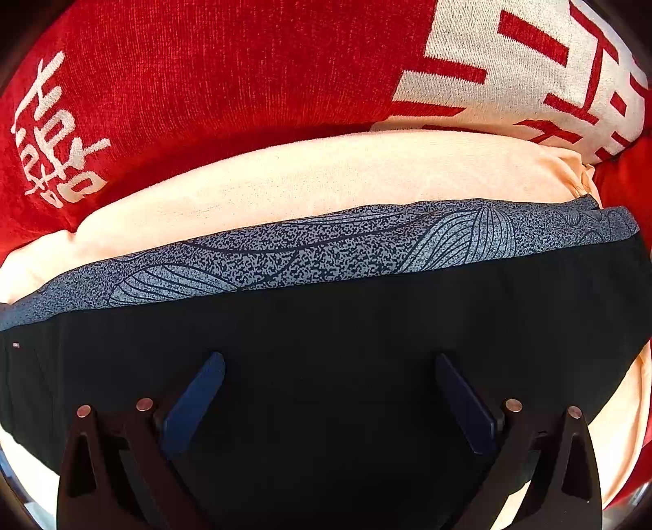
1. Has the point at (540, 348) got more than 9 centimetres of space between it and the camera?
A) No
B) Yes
B)
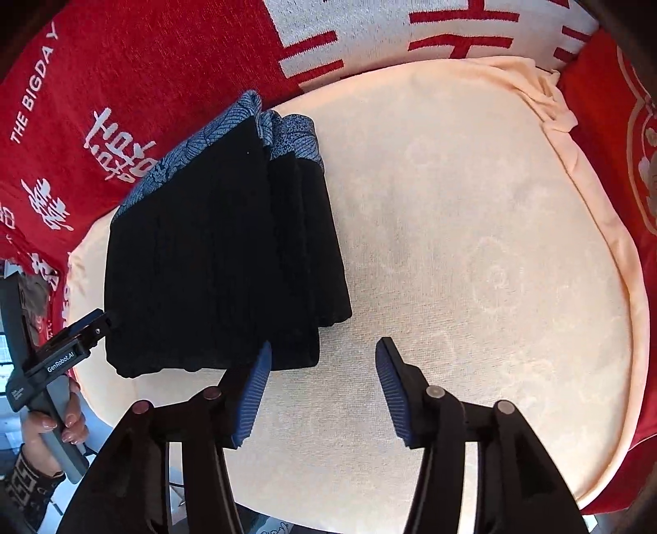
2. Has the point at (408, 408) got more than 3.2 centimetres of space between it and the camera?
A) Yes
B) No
A)
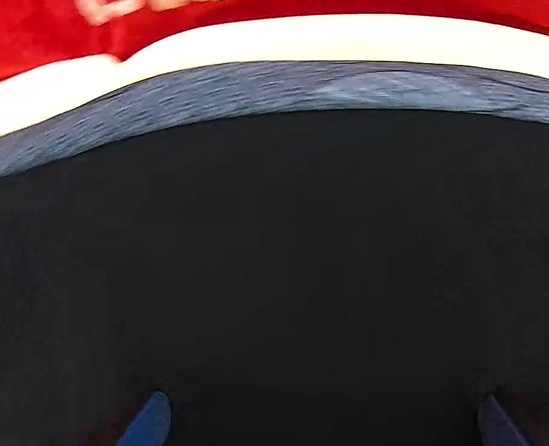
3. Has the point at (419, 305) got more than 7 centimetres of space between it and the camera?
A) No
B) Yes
B)
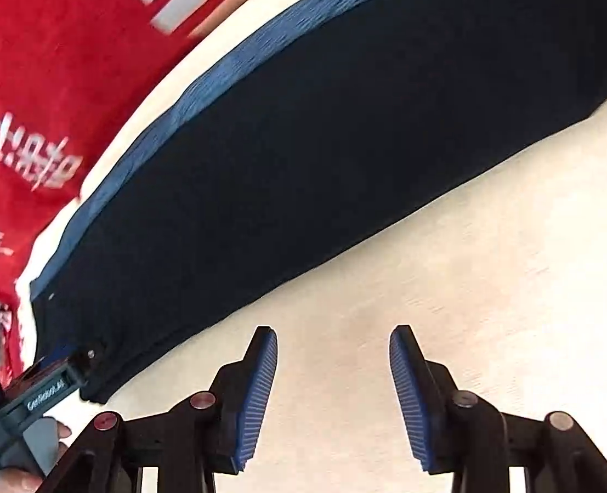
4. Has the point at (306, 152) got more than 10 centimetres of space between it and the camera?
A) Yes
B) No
A)
